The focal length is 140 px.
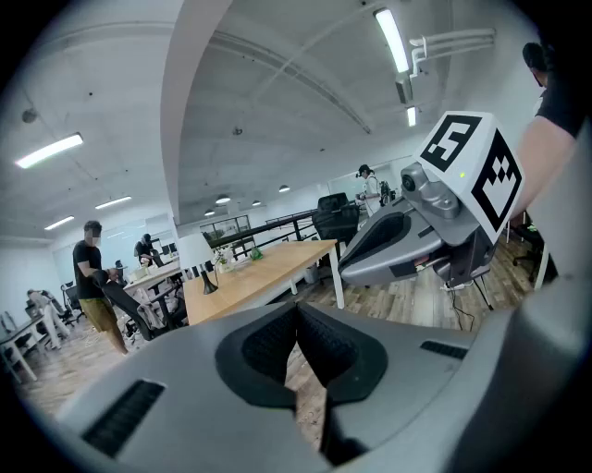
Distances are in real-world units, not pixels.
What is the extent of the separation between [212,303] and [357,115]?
5.460 meters

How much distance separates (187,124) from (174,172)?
6.041ft

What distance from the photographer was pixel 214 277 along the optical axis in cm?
104.5

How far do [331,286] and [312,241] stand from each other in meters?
0.860

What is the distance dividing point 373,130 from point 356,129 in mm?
878

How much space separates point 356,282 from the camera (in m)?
0.138

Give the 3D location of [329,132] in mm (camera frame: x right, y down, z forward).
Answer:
(1264, -3910, 4536)

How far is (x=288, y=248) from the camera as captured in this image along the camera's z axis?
1467 millimetres

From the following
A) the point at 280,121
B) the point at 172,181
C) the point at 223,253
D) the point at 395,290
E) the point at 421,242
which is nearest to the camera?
the point at 421,242

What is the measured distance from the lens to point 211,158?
4.067 metres

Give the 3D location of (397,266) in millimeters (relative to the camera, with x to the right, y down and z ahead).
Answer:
(87, 27, 104)

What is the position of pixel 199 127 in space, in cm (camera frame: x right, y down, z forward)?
(-243.4, -272.9, 256.5)

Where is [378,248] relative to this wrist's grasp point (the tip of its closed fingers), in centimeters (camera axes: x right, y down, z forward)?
(7.4, -4.1, 1.7)

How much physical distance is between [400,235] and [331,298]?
1779 millimetres

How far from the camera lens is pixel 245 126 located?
321.5 centimetres

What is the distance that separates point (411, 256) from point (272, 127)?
4945mm

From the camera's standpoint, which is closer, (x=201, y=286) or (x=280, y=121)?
(x=201, y=286)

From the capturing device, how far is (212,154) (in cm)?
389.6

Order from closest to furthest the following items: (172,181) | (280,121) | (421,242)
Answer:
(421,242), (172,181), (280,121)

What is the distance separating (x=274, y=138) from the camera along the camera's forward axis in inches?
165.50

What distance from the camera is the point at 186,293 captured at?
0.818m

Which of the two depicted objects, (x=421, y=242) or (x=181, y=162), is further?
(x=181, y=162)

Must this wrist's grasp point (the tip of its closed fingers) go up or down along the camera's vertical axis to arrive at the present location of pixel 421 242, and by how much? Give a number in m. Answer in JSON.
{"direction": "up", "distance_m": 0.048}

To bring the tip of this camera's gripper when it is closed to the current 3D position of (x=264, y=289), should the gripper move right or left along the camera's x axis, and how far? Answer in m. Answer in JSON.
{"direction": "left", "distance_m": 0.186}

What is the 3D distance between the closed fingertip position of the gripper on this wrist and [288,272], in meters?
0.776

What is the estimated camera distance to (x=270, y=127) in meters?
3.584
